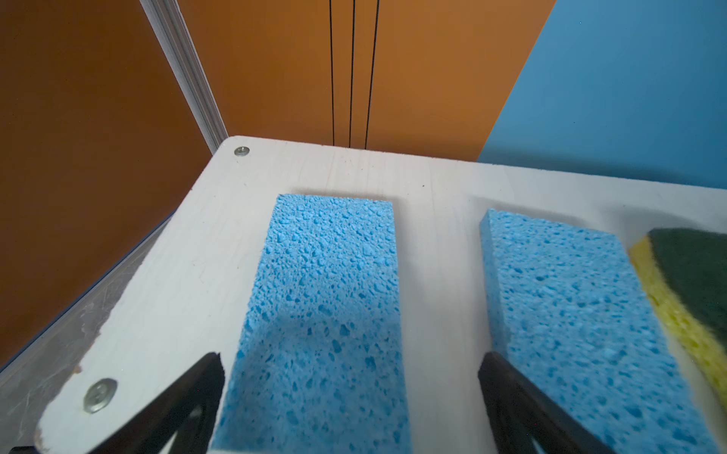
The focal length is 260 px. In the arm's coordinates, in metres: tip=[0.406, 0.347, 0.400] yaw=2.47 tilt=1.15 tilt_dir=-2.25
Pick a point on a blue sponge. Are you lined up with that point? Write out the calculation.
Blue sponge: at (574, 325)
Where the gripper would land if lowered straight down: (351, 371)
Error right in the picture ≈ 0.108 m
Error up in the picture ≈ 0.019 m
Picture right, in the arm's axes = (cos(yaw), sin(yaw)) = (cos(2.47), sin(2.47)) = (-0.783, 0.622)
Picture up, in the arm's axes = (-sin(yaw), cos(yaw)) = (-0.622, -0.783)
Move = error right × picture right + error up × picture up = 0.108 × (-0.783, 0.622) + 0.019 × (-0.622, -0.783) = (-0.096, 0.052) m
New position = tip + move = (0.406, 0.347) + (-0.096, 0.052) = (0.310, 0.399) m
Distance to move = √((-0.096)² + 0.052²) = 0.109 m
Lined up (within 0.02 m)? 0.109 ≥ 0.02, so no
